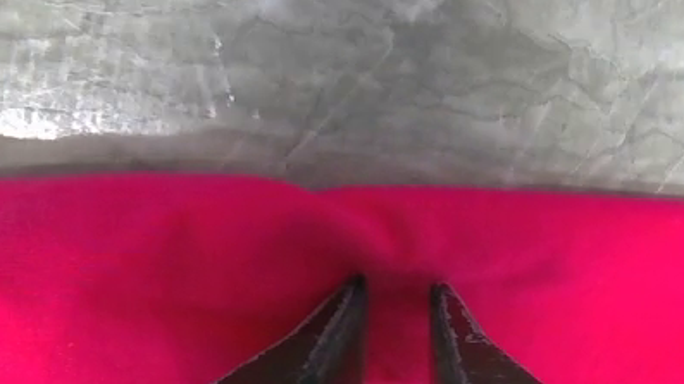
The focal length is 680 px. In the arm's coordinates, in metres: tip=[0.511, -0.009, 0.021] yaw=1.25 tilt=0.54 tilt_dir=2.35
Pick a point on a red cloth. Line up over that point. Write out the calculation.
Red cloth: at (111, 293)
Spot straight below the gripper: (393, 292)
Gap right in the picture ~ -0.058 m
Gap up in the picture ~ 0.007 m
Picture right, in the arm's axes = (cos(yaw), sin(yaw)) = (cos(1.25), sin(1.25)) = (0.315, 0.949)
Picture up, in the arm's axes = (-sin(yaw), cos(yaw)) = (-0.949, 0.315)
Move = gap right * picture right + gap up * picture up = -0.058 * (0.315, 0.949) + 0.007 * (-0.949, 0.315) = (-0.025, -0.053) m
Target = tip + move = (0.511, -0.009) + (-0.025, -0.053) = (0.486, -0.062) m
Distance to move = sqrt((-0.025)**2 + (-0.053)**2) = 0.059 m
Lined up before moving (within 0.02 m)? 0.059 >= 0.02, so no
